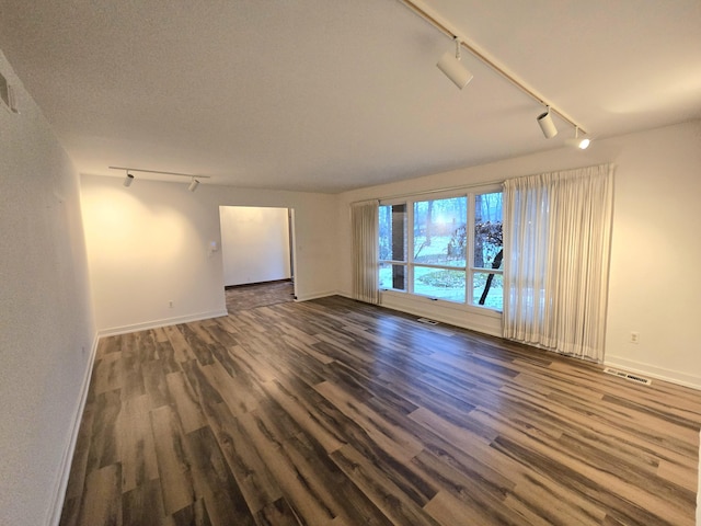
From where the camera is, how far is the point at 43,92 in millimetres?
1802

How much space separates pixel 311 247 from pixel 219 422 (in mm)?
4638

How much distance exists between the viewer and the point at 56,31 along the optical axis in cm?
127

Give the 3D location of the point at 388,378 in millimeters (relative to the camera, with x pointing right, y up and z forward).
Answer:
(394, -1203, 2969)

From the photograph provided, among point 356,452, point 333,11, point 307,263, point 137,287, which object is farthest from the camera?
point 307,263

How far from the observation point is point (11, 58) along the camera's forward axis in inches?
56.7

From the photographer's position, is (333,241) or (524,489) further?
(333,241)

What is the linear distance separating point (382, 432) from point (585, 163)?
3.55 metres

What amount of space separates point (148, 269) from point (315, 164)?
334cm

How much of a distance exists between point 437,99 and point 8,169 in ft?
8.15

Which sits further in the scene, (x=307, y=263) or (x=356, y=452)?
(x=307, y=263)

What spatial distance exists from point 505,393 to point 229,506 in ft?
7.75

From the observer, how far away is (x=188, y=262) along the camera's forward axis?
202 inches

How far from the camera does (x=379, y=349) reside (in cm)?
372

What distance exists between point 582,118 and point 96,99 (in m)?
3.75

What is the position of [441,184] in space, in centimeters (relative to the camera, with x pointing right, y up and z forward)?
(149, 127, 463)

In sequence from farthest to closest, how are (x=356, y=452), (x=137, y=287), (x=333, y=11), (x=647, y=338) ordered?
(x=137, y=287) → (x=647, y=338) → (x=356, y=452) → (x=333, y=11)

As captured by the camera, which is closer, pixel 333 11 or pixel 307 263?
pixel 333 11

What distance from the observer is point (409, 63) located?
5.22 ft

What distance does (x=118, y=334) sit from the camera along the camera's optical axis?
448 cm

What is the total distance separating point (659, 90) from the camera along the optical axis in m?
1.98

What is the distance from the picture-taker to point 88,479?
181 centimetres

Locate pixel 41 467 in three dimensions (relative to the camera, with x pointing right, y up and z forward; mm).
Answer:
(-1552, -1025, 1430)
